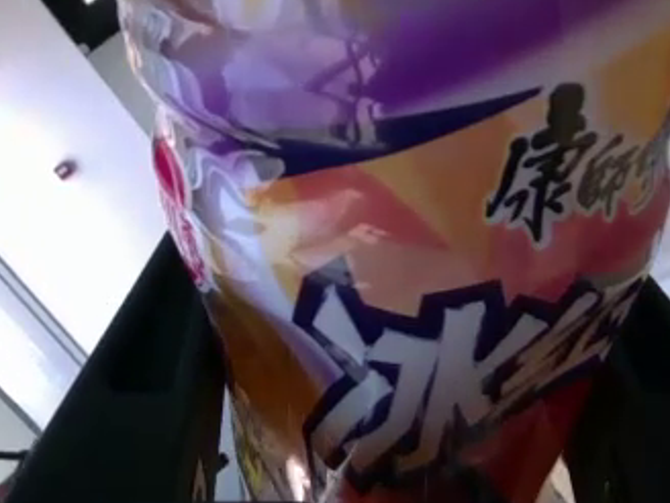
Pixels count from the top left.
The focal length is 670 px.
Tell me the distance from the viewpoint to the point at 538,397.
0.081 metres.
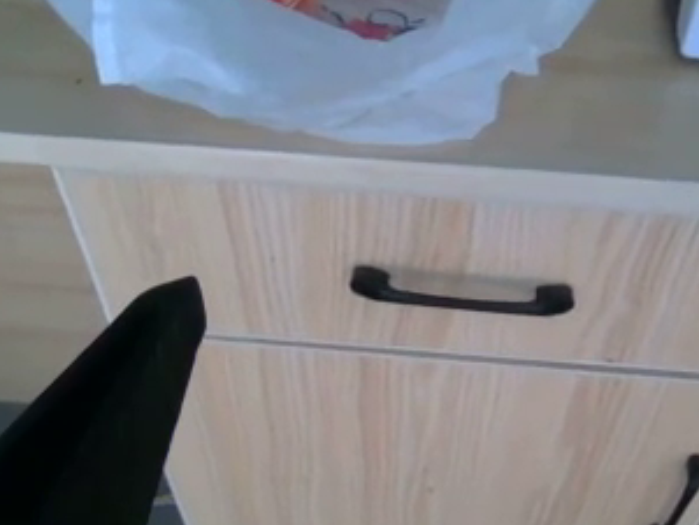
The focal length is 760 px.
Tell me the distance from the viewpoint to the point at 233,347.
0.518 metres.
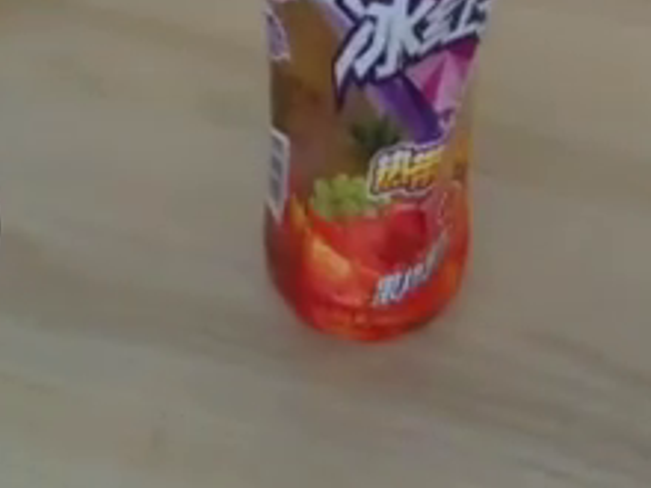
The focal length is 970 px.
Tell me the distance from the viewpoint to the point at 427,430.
0.289 metres.
